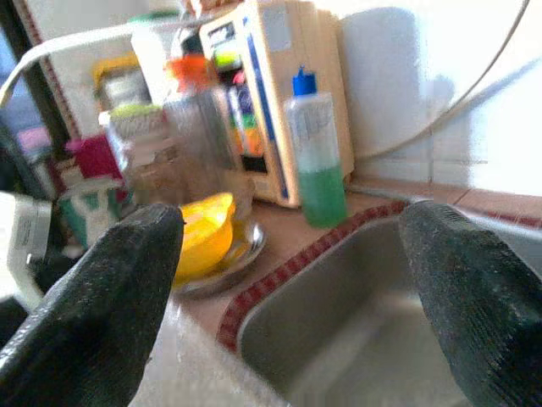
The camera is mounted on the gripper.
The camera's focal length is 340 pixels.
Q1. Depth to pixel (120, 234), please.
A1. Roughly 0.074 metres from the viewpoint.

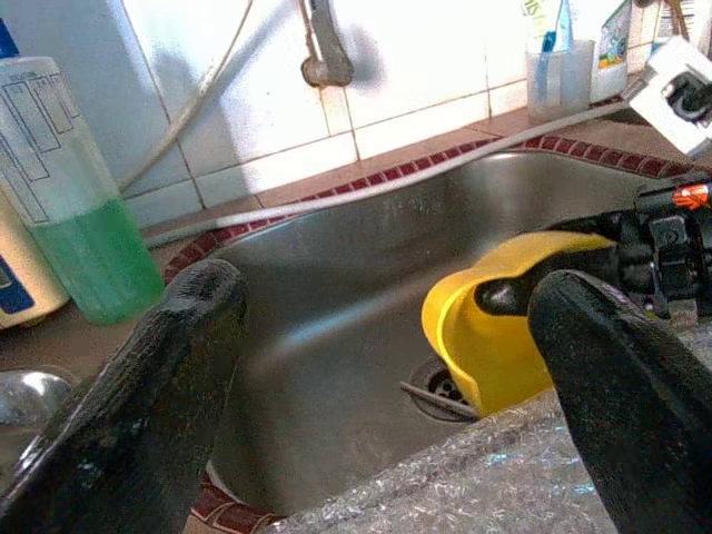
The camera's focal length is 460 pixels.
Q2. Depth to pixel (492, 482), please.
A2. Roughly 0.148 metres from the viewpoint.

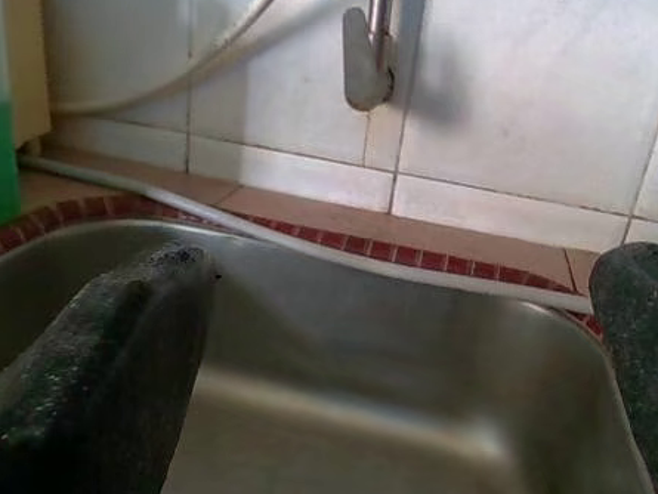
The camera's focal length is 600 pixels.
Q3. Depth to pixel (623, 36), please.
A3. Roughly 0.419 metres from the viewpoint.

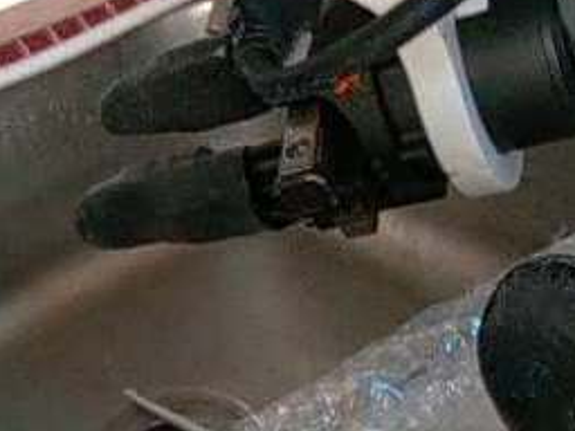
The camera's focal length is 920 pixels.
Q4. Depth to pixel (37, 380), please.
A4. Roughly 0.469 metres from the viewpoint.

